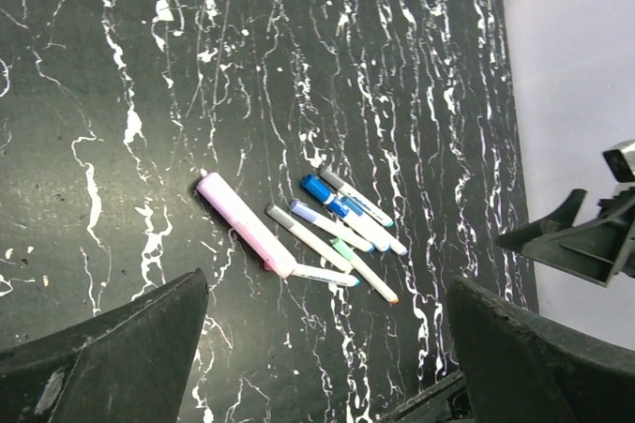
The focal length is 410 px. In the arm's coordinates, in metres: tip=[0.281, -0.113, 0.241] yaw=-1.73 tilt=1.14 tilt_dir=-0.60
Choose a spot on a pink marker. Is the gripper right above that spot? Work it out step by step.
Pink marker: at (213, 188)
Spot straight below the gripper: (129, 272)
Error right in the picture ≈ 0.059 m
Error up in the picture ≈ 0.072 m
Picture right, in the arm's axes = (cos(yaw), sin(yaw)) = (cos(-1.73), sin(-1.73)) = (-0.159, -0.987)
Picture up, in the arm's axes = (-sin(yaw), cos(yaw)) = (0.987, -0.159)
Move = error right × picture right + error up × picture up = 0.059 × (-0.159, -0.987) + 0.072 × (0.987, -0.159) = (0.062, -0.070) m
Goal = tip + move = (0.281, -0.113) + (0.062, -0.070) = (0.343, -0.183) m
Distance to move = √(0.062² + (-0.070)²) = 0.094 m
Lined up (within 0.02 m)? 0.094 ≥ 0.02, so no
